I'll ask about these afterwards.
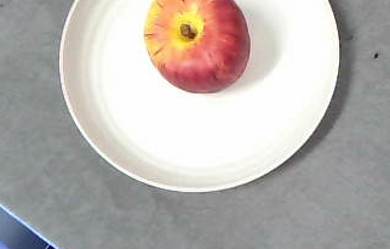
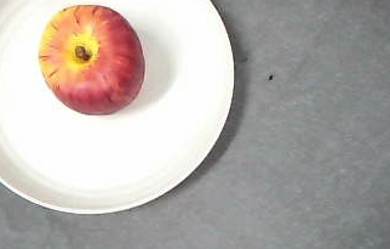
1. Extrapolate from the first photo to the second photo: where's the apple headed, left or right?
left
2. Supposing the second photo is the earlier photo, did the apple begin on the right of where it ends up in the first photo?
no
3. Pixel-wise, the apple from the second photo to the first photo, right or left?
right
